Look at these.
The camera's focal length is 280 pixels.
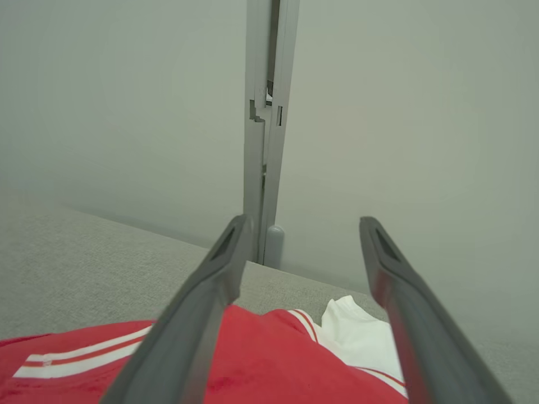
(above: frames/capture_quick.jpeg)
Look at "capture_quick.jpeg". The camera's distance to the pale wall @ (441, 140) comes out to 44.1 centimetres.
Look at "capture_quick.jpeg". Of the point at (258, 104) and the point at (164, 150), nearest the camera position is the point at (258, 104).
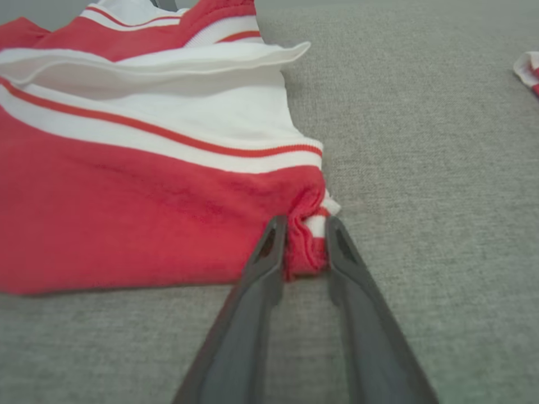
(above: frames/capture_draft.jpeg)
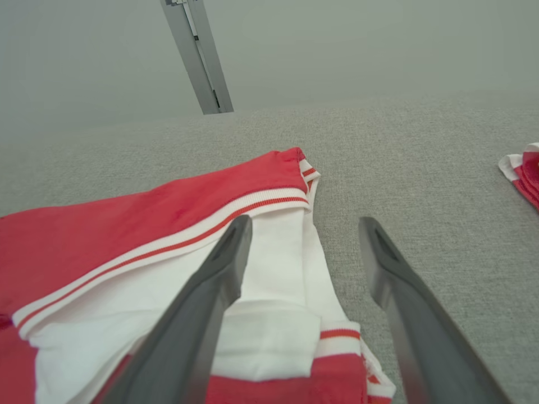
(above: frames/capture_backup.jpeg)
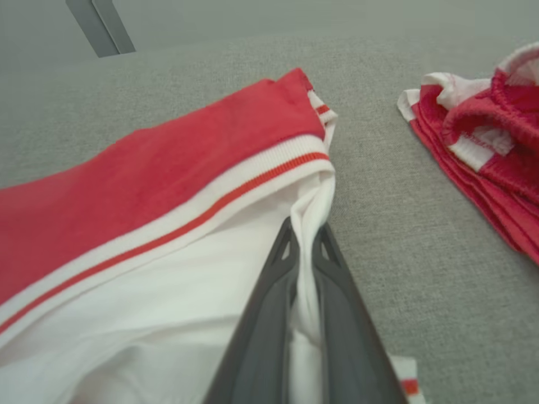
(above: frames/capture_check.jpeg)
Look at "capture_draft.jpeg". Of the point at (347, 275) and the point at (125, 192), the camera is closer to the point at (347, 275).
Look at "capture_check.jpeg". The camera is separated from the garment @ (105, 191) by 14.6 centimetres.
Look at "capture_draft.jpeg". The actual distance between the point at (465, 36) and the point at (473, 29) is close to 2.0 centimetres.
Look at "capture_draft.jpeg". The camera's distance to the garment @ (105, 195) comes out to 10.7 centimetres.
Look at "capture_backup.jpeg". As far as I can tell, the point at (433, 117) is 27.2 centimetres from the camera.
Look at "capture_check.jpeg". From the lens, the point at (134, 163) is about 15.2 centimetres away.
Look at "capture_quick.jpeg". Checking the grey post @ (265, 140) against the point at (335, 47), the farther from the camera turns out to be the grey post @ (265, 140).
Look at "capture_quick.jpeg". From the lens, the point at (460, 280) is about 54.3 centimetres away.
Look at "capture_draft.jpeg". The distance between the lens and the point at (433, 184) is 10.6 centimetres.
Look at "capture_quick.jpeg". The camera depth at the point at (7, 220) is 38.9 centimetres.
